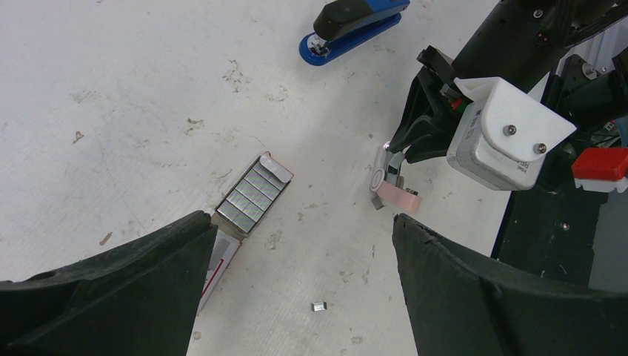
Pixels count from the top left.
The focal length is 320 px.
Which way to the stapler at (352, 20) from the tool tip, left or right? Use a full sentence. Compared with the jaws, the stapler at (352, 20) is off to the right.
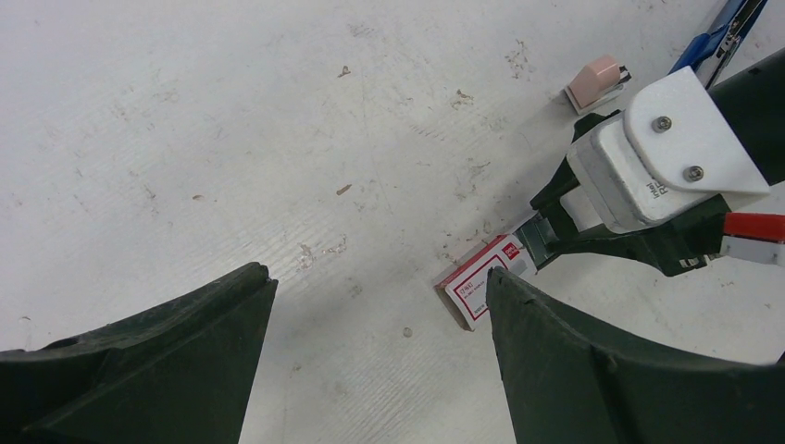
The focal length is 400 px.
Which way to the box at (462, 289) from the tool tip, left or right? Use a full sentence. Compared with the jaws, the box is off to the right.
